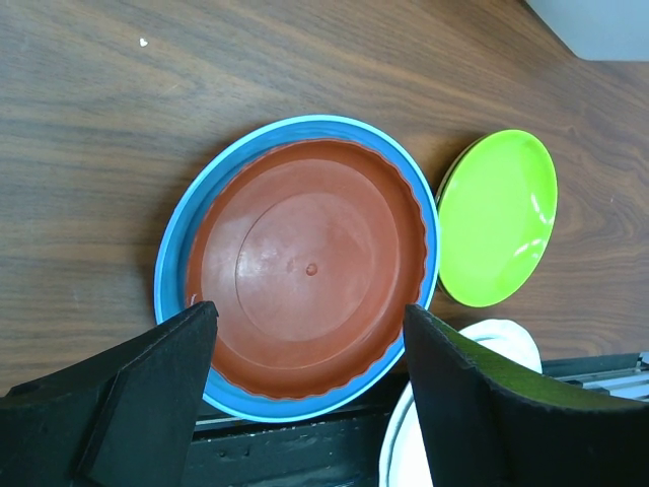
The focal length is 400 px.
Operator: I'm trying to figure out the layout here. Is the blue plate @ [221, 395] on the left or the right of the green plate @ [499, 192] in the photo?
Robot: left
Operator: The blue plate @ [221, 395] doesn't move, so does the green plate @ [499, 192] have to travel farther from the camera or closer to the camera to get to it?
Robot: closer
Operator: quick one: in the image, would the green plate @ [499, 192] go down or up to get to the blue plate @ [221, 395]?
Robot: down
